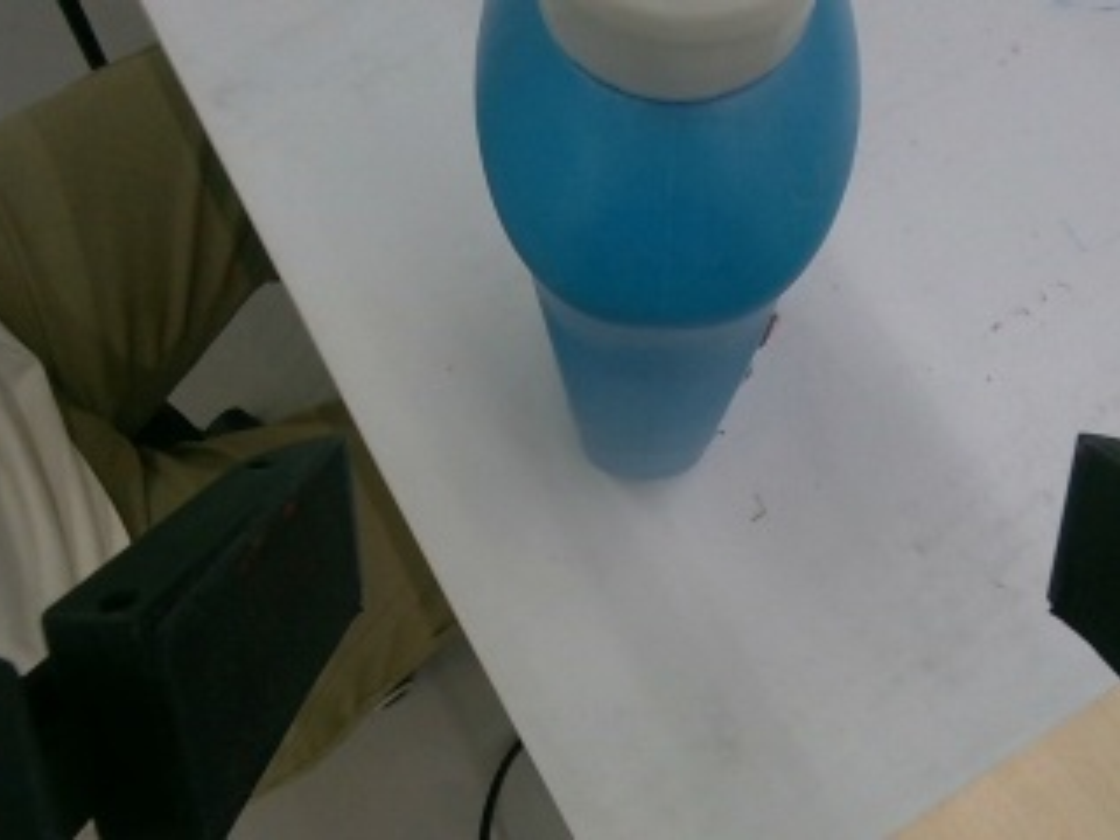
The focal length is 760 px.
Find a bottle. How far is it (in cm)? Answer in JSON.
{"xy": [666, 110], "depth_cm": 8.7}
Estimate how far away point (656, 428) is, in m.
0.17
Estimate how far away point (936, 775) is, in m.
0.24
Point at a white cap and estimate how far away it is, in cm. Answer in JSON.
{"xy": [677, 50], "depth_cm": 7.9}
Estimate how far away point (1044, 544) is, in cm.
25.2
